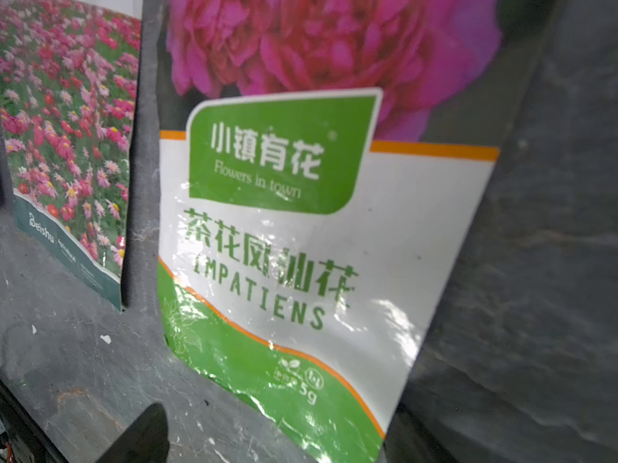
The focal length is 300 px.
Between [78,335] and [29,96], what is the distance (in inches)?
5.50

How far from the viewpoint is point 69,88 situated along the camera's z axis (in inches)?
5.13

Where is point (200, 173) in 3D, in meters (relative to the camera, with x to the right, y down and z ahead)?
(-0.038, -0.019, 0.101)

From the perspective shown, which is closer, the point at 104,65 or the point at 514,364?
the point at 514,364

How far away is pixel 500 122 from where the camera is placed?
7.0 centimetres

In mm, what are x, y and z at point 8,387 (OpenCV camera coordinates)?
(-341, 165, 301)

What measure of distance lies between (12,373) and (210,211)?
362mm

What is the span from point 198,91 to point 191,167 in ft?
0.075

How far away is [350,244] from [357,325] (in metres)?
0.023

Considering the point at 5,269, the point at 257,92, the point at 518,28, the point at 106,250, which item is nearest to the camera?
the point at 518,28

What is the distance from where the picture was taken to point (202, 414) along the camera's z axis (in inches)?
5.64

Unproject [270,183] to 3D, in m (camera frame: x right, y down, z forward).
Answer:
(-0.012, -0.013, 0.090)

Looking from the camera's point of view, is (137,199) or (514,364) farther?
(137,199)

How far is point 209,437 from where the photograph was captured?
14.5cm

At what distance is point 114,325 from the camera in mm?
163

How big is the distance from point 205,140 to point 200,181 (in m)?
0.013

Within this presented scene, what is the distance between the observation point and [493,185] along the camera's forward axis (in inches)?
2.90

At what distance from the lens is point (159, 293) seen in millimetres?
126

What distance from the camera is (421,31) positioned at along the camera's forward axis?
70mm

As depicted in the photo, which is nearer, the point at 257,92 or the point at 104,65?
the point at 257,92

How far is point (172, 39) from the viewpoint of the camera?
0.095m

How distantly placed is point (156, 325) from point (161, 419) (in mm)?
70

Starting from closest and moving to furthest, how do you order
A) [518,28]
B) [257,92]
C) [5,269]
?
1. [518,28]
2. [257,92]
3. [5,269]
